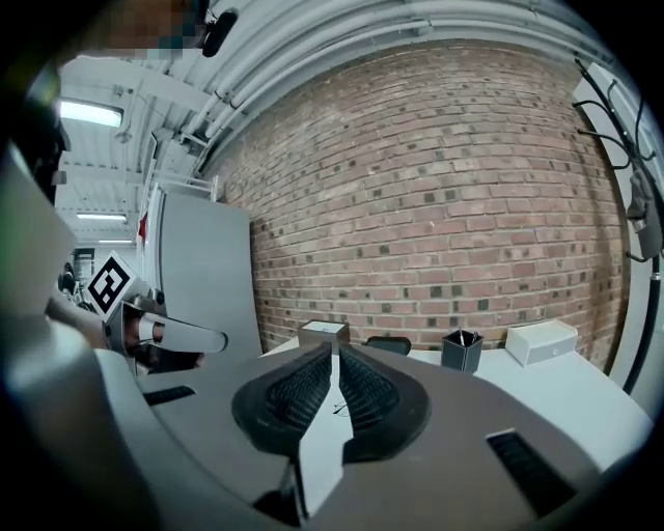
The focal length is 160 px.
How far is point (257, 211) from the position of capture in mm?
960

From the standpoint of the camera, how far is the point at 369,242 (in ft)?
2.074

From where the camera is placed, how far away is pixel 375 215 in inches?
24.30

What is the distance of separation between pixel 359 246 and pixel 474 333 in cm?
51.9

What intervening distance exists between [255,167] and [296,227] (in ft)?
2.204

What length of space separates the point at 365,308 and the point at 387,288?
0.420ft

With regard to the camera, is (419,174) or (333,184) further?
(333,184)

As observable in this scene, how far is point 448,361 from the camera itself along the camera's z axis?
1.167 feet

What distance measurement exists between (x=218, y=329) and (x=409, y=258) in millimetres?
958

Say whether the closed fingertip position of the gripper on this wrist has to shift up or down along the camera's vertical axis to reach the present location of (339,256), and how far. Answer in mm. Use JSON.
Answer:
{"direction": "up", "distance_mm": 97}

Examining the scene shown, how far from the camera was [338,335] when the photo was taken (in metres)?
0.591

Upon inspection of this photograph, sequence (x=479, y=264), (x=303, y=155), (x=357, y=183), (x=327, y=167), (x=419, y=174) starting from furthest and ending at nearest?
(x=303, y=155) → (x=327, y=167) → (x=357, y=183) → (x=419, y=174) → (x=479, y=264)

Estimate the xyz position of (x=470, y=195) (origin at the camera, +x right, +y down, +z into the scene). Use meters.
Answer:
(0.503, -0.265, 0.445)

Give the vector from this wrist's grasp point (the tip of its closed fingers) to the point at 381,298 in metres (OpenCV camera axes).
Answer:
(0.196, 0.077, 0.513)

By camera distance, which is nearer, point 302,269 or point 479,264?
point 479,264

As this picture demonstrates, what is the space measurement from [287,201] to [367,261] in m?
0.566

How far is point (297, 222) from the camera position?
2.633 ft

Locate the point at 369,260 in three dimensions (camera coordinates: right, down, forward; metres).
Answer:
(0.144, -0.024, 0.635)

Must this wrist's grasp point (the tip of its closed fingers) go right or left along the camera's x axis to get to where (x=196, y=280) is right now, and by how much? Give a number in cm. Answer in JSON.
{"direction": "left", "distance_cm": 64.6}

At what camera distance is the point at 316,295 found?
76.2 centimetres

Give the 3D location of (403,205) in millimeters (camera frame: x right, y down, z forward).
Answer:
(267, -238, 564)

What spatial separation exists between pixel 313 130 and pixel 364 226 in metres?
0.681

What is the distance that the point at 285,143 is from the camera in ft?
2.741

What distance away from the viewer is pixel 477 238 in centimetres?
44.5

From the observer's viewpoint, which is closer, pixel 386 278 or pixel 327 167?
pixel 386 278

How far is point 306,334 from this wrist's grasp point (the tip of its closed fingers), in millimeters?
599

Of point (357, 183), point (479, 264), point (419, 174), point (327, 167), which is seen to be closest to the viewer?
point (479, 264)
